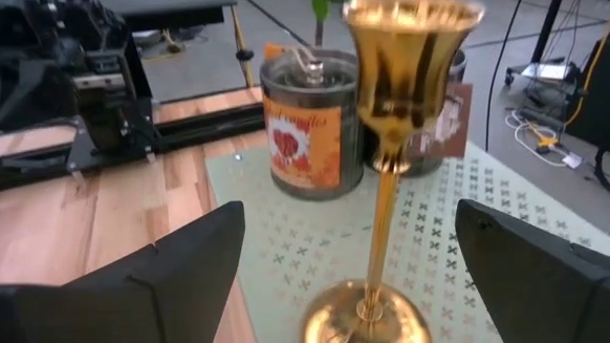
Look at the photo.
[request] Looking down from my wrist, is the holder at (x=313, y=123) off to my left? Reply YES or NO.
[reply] YES
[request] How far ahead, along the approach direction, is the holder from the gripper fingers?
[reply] About 11.7 centimetres, forward only.
